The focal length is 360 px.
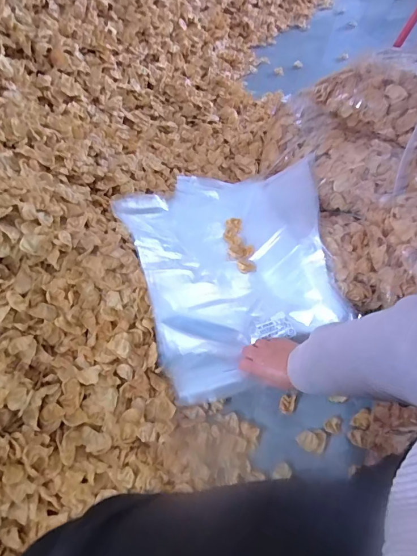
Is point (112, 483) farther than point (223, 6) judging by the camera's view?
No

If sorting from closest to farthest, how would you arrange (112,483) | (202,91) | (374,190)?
(112,483)
(374,190)
(202,91)

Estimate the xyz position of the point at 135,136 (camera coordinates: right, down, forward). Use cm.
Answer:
(-17.7, -34.5, 89.1)

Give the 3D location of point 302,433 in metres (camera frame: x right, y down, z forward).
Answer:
(0.164, 0.270, 0.621)

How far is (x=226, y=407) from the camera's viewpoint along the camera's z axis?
2.094ft

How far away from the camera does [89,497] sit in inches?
20.46

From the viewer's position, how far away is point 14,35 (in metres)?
0.80

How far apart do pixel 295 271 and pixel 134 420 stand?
0.39 meters

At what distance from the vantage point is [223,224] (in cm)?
80.6

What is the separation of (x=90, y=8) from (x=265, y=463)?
115.8cm

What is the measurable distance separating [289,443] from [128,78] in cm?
96.8

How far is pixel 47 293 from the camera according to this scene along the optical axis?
1.970 feet

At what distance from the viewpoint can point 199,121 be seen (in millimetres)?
1040

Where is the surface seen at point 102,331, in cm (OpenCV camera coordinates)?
(-18.1, 9.1, 61.7)

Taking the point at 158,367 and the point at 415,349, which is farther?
the point at 158,367

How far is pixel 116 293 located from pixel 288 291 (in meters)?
0.32

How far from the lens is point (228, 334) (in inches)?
25.45

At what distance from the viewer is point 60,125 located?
750 millimetres

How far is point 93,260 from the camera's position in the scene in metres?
0.63

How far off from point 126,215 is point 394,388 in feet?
1.85

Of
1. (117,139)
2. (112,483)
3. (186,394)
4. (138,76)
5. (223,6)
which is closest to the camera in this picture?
(112,483)

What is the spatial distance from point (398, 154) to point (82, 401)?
29.20 inches

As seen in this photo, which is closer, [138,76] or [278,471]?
[278,471]
